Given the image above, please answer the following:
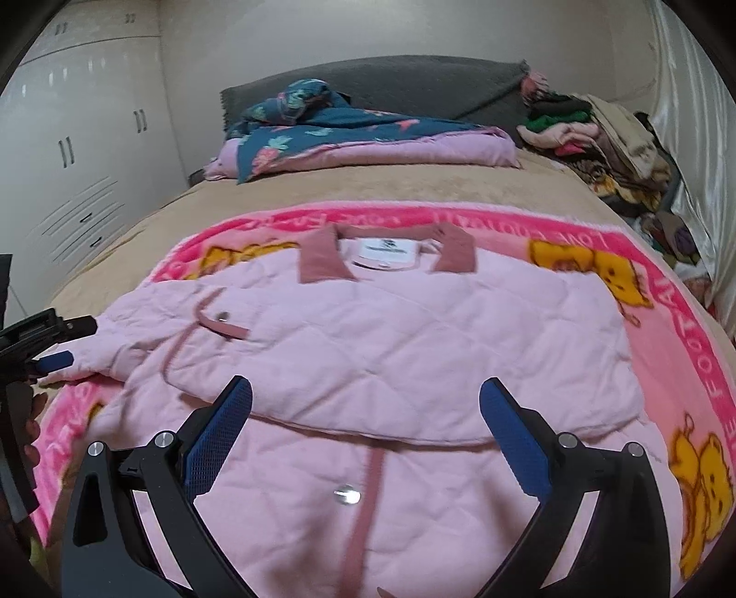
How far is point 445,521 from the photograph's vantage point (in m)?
0.12

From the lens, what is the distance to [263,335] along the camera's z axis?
0.23m

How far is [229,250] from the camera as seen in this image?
49.6cm

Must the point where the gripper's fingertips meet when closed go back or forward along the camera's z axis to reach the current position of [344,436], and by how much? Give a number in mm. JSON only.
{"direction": "forward", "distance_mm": 52}

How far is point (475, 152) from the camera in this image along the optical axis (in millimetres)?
915

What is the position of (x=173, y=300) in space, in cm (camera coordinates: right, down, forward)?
(-26.6, -0.3, 32.4)

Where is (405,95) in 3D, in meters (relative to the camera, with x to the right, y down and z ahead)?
(0.240, -1.285, 1.398)

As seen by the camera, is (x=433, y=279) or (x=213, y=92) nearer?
(x=433, y=279)

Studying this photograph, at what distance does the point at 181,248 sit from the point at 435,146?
36.38 inches

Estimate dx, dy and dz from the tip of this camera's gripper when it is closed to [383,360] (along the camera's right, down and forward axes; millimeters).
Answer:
(11, 5, 72)

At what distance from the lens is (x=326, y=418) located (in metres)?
0.18

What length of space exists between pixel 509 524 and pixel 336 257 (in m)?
0.33

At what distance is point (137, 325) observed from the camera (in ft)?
0.92

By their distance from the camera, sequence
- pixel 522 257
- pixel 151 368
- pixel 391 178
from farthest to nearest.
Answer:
pixel 391 178
pixel 522 257
pixel 151 368

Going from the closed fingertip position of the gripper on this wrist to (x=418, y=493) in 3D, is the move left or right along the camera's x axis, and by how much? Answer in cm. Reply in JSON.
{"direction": "right", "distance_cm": 3.1}

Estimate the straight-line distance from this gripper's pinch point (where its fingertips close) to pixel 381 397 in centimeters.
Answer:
5.6

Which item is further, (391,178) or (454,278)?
(391,178)

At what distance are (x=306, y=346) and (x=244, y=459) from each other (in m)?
0.10

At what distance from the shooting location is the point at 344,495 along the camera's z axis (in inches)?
5.76

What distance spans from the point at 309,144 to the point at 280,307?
3.237ft

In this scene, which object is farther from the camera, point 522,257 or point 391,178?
point 391,178

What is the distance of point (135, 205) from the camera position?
1.62m

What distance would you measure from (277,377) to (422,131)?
1139 millimetres

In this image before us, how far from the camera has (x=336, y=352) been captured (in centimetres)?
21.2

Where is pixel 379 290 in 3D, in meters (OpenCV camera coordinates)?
(0.012, -0.012, 0.270)

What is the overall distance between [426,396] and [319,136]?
1.16 m

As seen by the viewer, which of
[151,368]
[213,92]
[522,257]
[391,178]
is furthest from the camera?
[213,92]
